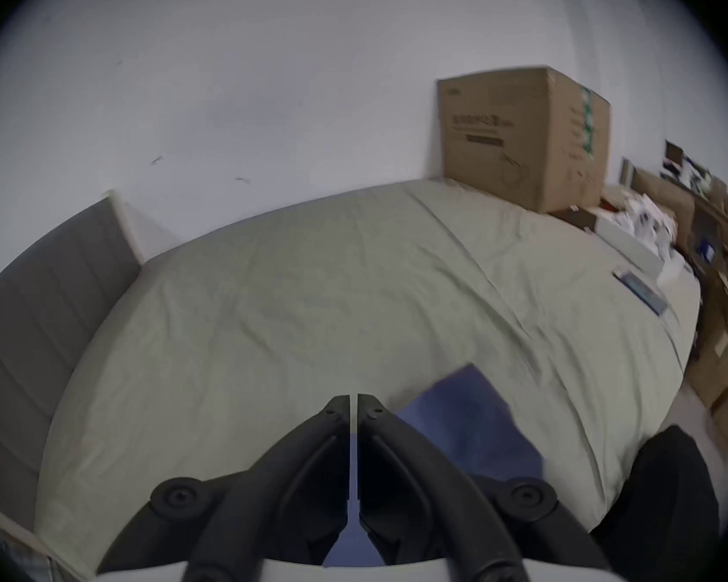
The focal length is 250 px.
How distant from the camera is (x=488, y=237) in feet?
1.77

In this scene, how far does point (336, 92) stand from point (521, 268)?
0.92 meters

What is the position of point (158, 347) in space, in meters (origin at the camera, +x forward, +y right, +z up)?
(0.374, -0.413, -0.113)

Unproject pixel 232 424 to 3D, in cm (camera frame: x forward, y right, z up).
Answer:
(24.8, -16.2, -16.6)

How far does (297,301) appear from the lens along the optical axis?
43.2 cm

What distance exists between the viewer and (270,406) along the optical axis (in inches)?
10.54

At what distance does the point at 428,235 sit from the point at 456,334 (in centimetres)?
32.1

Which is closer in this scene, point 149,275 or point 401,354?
point 401,354

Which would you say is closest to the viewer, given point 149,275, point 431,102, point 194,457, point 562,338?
point 194,457

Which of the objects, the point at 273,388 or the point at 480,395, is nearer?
the point at 480,395

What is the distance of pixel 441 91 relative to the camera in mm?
864

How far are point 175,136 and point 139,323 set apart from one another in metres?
0.73

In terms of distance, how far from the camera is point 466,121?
0.82m

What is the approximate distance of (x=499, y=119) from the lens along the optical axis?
2.166ft

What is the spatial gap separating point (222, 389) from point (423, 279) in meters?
0.37

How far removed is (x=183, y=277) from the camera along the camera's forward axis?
0.61 meters

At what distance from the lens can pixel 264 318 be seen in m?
0.41

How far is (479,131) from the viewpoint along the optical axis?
0.78 meters

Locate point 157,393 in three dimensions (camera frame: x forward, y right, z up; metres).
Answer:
(0.284, -0.334, -0.167)

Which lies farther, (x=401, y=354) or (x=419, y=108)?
(x=419, y=108)

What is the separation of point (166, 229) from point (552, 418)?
1.30 metres

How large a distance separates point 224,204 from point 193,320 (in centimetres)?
66.1

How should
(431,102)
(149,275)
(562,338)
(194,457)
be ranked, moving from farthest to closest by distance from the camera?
(431,102) > (149,275) > (562,338) > (194,457)
